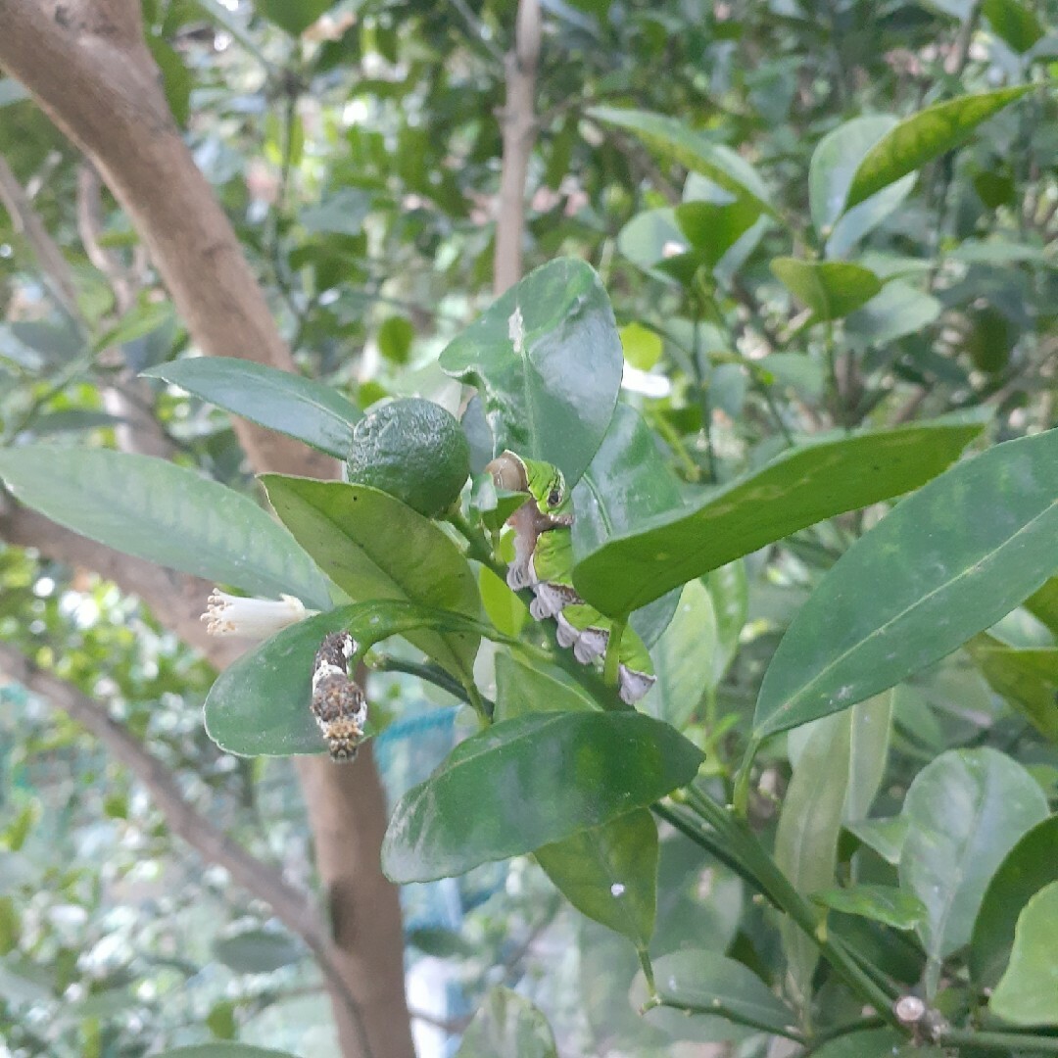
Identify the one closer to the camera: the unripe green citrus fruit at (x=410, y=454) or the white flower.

the unripe green citrus fruit

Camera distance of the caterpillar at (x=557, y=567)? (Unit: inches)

8.4 in

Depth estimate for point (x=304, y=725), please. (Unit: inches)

7.9 in

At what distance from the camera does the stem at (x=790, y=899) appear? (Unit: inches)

9.6 in

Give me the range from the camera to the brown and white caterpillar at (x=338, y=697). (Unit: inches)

7.4 in

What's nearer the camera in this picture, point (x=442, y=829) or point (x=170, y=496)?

point (x=442, y=829)

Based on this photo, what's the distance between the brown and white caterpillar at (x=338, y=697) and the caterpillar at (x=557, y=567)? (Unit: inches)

1.9 in

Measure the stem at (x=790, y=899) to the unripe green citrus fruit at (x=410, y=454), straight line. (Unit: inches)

4.9 in

